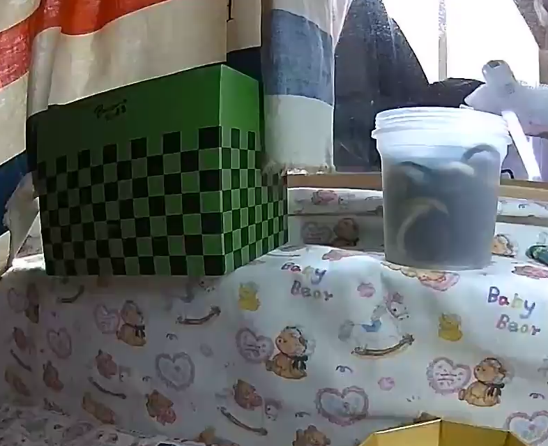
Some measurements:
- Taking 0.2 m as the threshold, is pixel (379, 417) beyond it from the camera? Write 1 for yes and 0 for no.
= 1
